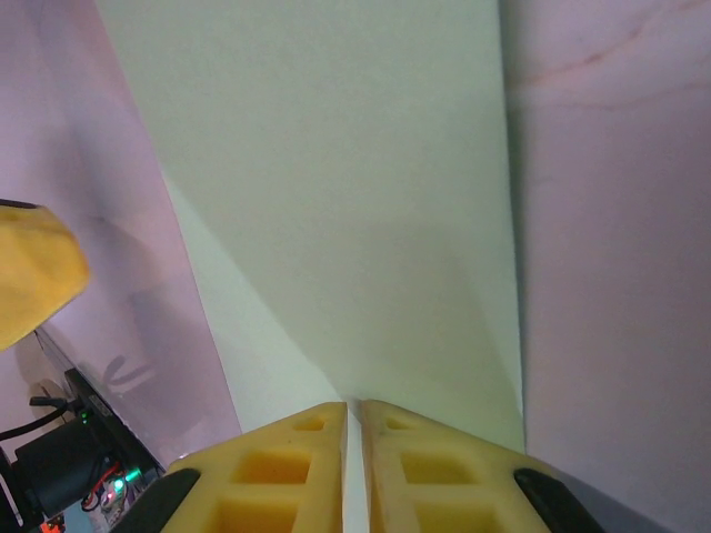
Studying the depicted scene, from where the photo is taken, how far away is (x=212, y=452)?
6.9 centimetres

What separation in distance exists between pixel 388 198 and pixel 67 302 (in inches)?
4.95

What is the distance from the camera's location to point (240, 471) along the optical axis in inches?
2.64

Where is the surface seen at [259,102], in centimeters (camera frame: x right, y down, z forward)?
(-1.7, -3.0, 7.9)

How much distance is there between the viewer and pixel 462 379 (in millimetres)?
68

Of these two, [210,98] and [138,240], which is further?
[138,240]

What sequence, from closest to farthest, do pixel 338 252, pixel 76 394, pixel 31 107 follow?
1. pixel 338 252
2. pixel 31 107
3. pixel 76 394

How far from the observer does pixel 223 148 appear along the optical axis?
92 millimetres

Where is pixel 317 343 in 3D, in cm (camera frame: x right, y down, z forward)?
(-0.8, 1.7, 9.4)

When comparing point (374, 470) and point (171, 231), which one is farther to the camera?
point (171, 231)

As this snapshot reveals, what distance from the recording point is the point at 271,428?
3.07 inches

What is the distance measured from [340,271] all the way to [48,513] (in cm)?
38.6

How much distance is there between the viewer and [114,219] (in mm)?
164

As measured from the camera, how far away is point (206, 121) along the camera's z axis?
9.3 centimetres

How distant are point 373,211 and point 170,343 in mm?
135

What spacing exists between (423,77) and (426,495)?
0.179 ft

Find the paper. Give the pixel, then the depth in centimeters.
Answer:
(333, 200), 7.4 centimeters

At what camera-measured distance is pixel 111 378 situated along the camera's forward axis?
307 millimetres
